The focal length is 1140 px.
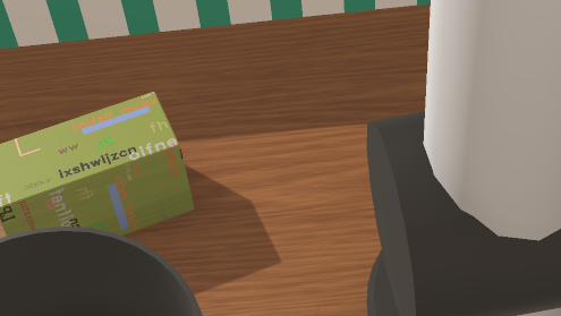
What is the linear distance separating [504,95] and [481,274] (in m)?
0.11

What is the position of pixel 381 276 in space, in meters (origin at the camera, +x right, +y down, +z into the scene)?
(0.056, 0.067, 0.641)

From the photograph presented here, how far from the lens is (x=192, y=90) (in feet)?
2.63

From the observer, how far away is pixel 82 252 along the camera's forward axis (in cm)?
61.7

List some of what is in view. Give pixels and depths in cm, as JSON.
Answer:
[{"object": "box", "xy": [92, 172], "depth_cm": 67.3}]

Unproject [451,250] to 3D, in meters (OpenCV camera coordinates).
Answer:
(0.077, 0.042, 0.517)

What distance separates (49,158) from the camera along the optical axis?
68.4 cm

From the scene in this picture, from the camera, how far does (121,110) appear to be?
705 mm

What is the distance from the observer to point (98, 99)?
804 millimetres

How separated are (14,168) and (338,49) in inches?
10.11

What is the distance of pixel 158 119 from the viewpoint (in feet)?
2.29

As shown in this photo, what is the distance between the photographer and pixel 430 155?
1.707 ft

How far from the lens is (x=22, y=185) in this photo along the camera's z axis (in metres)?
0.67
